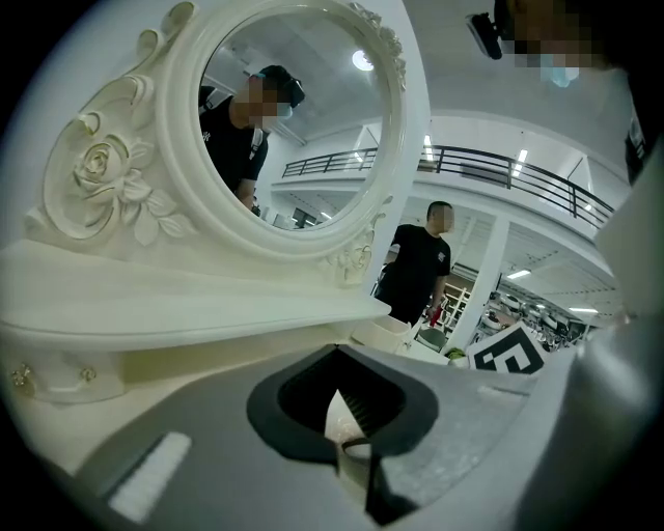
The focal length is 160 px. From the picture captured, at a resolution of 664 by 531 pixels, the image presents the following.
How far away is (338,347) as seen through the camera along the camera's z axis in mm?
99

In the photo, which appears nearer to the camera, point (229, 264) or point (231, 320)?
point (231, 320)

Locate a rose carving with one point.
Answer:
(100, 166)

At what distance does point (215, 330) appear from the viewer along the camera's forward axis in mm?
107

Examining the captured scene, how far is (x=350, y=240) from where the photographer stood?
37.3cm

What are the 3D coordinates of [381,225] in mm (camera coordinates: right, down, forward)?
(153, -134, 488)

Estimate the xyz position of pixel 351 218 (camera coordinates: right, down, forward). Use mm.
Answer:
(41, -118, 367)

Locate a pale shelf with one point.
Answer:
(187, 312)

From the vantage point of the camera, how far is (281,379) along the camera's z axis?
61mm

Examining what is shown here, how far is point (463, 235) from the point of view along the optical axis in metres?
2.925

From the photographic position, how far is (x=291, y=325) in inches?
7.00

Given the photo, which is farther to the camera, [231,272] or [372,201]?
[372,201]

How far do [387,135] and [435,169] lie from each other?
289.7 cm

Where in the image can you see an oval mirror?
[301,114]

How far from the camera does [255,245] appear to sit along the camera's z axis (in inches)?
8.31

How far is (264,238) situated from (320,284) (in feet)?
0.623

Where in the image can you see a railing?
[498, 172]

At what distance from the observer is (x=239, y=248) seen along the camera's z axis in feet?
0.652

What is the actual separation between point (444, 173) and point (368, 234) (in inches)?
118.43

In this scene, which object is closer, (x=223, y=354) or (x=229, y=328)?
(x=229, y=328)

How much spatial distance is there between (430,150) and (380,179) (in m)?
3.252

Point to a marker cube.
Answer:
[506,354]

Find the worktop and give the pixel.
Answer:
(157,385)
